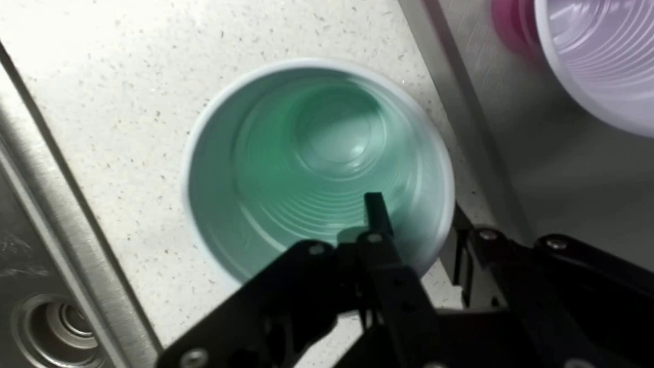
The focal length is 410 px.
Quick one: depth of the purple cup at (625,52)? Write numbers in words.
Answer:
Eighteen centimetres.
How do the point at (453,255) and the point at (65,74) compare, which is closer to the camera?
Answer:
The point at (453,255).
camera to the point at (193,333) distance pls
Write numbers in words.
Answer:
Nine centimetres.
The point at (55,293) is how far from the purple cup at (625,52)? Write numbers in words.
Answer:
Fifty-five centimetres.
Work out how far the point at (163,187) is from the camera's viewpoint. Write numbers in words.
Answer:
Twenty-seven centimetres.
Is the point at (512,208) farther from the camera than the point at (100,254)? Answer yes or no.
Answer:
No.
